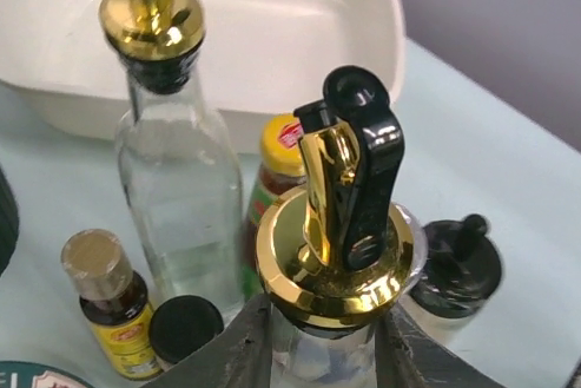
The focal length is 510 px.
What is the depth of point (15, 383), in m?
0.333
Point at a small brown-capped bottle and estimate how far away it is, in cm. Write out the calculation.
Pixel: (116, 308)
Edge pixels: (86, 317), (146, 291)
Size in the image = √((146 − 86)² + (317 − 291)²) = 65 px
Actual size ≈ 3.3 cm
Depth = focal length × actual size ÷ size in the image = 510 × 3.3 ÷ 65 = 25.9 cm
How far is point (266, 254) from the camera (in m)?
0.115
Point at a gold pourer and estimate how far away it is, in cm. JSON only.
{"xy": [335, 234], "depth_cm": 10.0}
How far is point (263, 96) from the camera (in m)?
0.521
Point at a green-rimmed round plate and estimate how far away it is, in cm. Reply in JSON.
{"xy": [5, 375], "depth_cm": 33.2}
